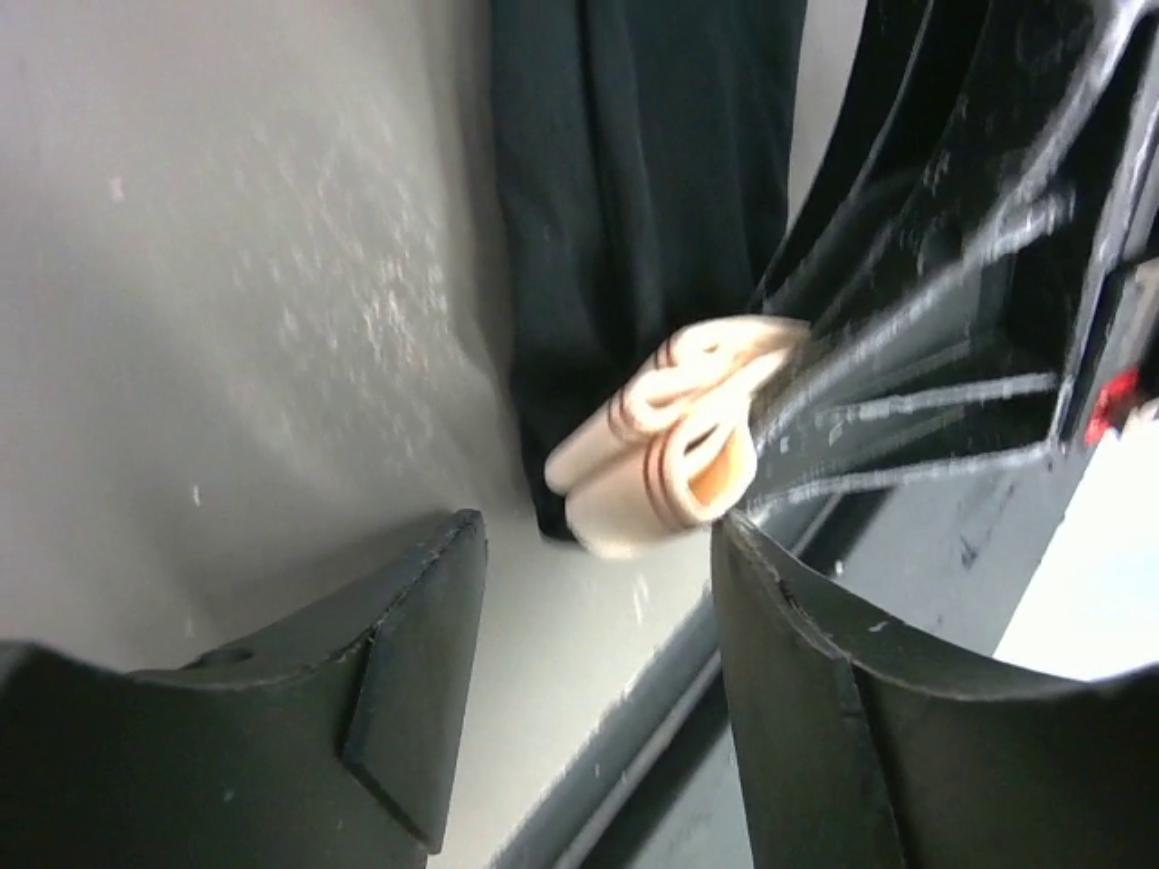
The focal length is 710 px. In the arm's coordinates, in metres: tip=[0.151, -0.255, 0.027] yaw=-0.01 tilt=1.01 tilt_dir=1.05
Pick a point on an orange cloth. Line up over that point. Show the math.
Orange cloth: pixel (661, 460)
Where the gripper would land: (593, 526)
Offset right in the image: about -0.002 m
Offset up in the image: about 0.015 m
Image right, in the arm's axes = (cos(yaw), sin(yaw)) = (cos(-0.01), sin(-0.01)) = (1.000, -0.010)
Image up, in the arm's axes = (-sin(yaw), cos(yaw)) = (0.010, 1.000)
Move = offset right * image right + offset up * image up = -0.002 * (1.000, -0.010) + 0.015 * (0.010, 1.000) = (-0.002, 0.015) m
Goal = tip + move = (0.151, -0.255) + (-0.002, 0.015) = (0.149, -0.240) m
Length of the move = sqrt((-0.002)^2 + 0.015^2) = 0.015 m
Lined up before moving (within 0.02 m)? 0.015 < 0.02, so yes
